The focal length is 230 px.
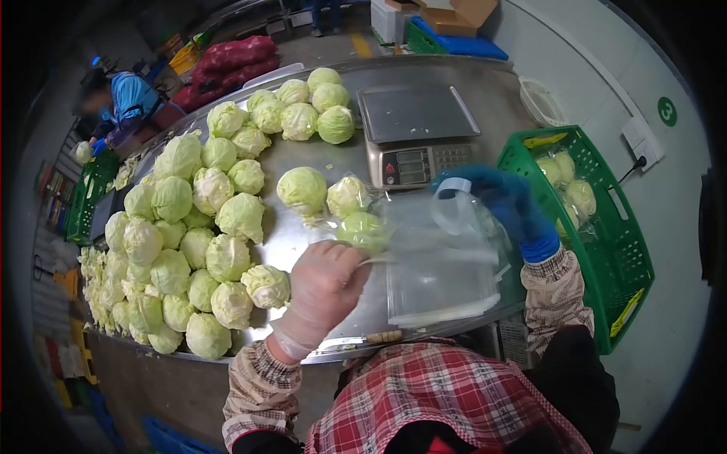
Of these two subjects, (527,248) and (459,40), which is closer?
(527,248)

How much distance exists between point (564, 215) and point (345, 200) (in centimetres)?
52.0

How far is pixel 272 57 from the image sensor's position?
1.776 meters

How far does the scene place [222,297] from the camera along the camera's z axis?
0.459m

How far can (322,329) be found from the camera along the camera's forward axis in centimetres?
23.9

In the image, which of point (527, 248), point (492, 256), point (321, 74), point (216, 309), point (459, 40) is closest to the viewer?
point (527, 248)

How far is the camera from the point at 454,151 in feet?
2.010

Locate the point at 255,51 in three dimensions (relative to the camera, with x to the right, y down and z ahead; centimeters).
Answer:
(-98.8, -162.8, 151.8)

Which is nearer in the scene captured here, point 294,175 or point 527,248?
point 527,248

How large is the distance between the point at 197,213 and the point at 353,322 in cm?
55.0

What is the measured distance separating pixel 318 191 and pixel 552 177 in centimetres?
71.0

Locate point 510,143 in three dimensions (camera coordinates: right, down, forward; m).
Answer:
(0.379, -0.216, 0.480)

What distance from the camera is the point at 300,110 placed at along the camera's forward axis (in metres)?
0.630

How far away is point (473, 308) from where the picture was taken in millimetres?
536

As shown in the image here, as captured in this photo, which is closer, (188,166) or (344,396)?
(344,396)

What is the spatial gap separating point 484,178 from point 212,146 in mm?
677

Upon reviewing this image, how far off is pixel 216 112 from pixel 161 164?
232 mm

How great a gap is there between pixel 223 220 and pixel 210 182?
0.109 m

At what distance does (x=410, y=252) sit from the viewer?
57.7cm

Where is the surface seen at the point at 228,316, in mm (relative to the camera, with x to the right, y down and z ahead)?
(-313, 208, 451)

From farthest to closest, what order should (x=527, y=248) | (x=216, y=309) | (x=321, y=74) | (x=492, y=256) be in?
(x=321, y=74)
(x=492, y=256)
(x=216, y=309)
(x=527, y=248)

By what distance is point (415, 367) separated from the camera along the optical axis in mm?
269

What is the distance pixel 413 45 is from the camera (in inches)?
46.82
